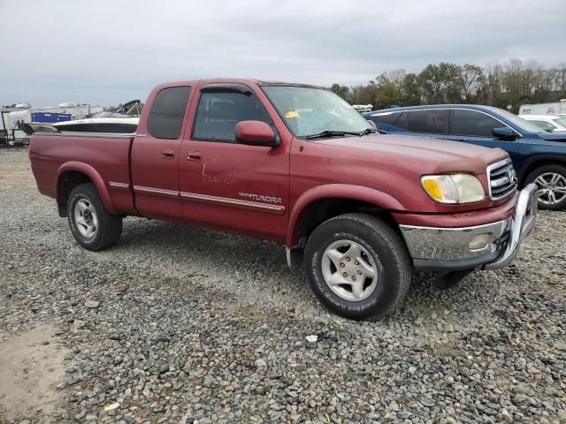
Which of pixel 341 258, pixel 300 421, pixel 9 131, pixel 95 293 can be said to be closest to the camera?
pixel 300 421

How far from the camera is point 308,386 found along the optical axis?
2.72 meters

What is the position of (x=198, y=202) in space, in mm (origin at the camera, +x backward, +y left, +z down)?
(-4250, 801, -88)

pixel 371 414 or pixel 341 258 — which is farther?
pixel 341 258

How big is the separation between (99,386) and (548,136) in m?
7.35

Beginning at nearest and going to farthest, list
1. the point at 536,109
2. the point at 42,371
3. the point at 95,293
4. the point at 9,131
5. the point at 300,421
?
the point at 300,421
the point at 42,371
the point at 95,293
the point at 9,131
the point at 536,109

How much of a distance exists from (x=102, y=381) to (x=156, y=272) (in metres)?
1.97

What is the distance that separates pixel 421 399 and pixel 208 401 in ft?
4.04

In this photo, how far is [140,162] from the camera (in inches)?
181

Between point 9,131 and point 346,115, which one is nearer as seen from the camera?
point 346,115

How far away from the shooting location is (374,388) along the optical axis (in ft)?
8.86

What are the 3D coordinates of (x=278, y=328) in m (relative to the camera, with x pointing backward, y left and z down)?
(-3.46, 0.04, 0.90)

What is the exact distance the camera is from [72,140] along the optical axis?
5.30 m

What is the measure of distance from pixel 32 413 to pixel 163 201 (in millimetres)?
2402

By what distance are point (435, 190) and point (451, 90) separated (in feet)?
180

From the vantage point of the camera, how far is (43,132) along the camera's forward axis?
18.9 ft

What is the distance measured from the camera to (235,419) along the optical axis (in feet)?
8.04

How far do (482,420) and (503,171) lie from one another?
197cm

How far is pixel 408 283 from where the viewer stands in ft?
10.8

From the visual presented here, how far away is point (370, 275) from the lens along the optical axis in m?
3.37

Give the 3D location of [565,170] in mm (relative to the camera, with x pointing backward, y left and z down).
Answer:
(-7098, -4478, -652)

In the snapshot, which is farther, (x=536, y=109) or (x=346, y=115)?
(x=536, y=109)

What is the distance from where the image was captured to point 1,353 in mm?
3137
